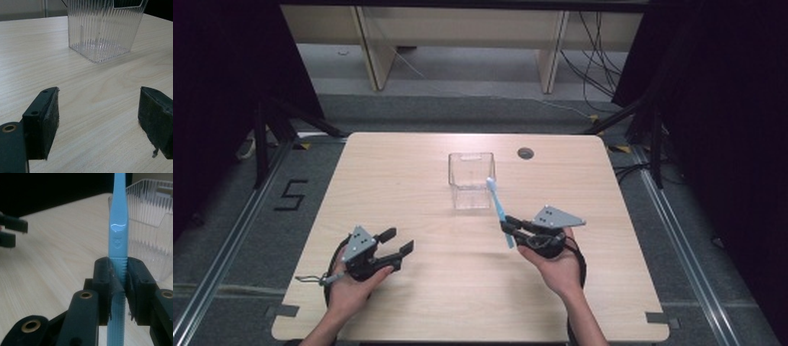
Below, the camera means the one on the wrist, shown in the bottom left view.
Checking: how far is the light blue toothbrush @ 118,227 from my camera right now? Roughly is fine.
~8 cm

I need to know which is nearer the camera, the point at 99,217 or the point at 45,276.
the point at 45,276

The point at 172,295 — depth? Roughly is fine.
~6 cm

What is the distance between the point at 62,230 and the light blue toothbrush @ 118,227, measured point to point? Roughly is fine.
~33 cm

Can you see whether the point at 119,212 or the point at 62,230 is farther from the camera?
the point at 62,230

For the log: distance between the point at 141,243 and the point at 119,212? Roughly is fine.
~14 cm

